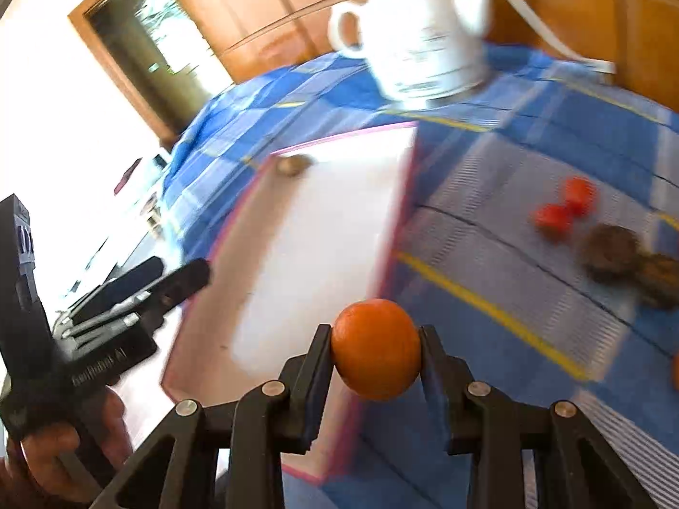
**After mirroring the image horizontally, which of the two has the smaller x coordinate, the orange at <375, 337> or the small red fruit at <579, 193>?**
The small red fruit.

**If you cut the photo in half but wanted to keep the small red fruit at <579, 193>, which half would you throw away, left or right?**
Left.

**If depth is the z coordinate along the optical axis, pointing away from the lens, is the depth of the tomato at <550, 218> lower than that of the orange at <375, 337>?**
No.

**If the camera moved only as far as the orange at <375, 337> is away, would it still fall short of the tomato at <550, 218>?**
Yes.

**From the camera's view, which way should the orange at <375, 337> not be slid if it is meant to get closer to the tomato at <550, 218> sideways: left or right?**
Left.

